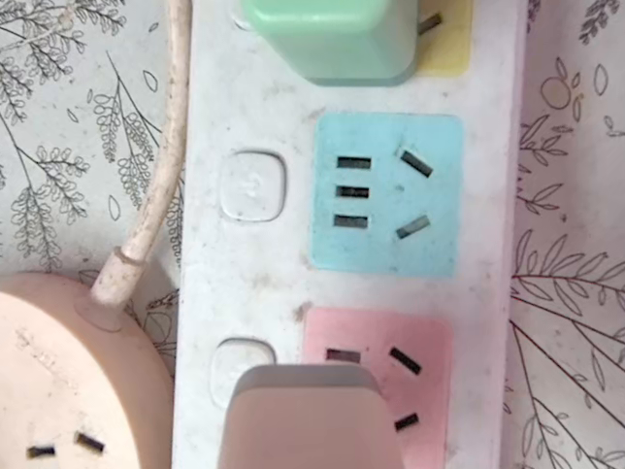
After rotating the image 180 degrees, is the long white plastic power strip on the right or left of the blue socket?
Right
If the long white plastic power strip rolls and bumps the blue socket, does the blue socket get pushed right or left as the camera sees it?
Right
